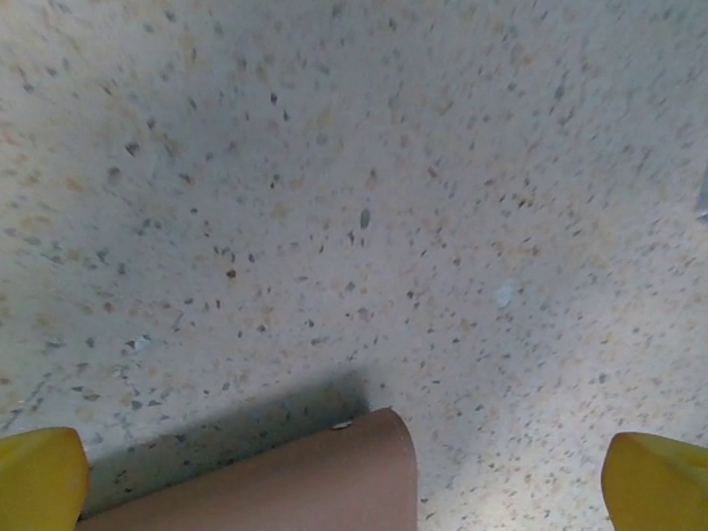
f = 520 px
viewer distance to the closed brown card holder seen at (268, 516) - 5 in
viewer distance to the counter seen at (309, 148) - 5 in
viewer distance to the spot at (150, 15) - 4 in
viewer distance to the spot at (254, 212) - 5 in
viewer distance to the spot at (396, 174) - 6 in
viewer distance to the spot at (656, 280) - 9 in
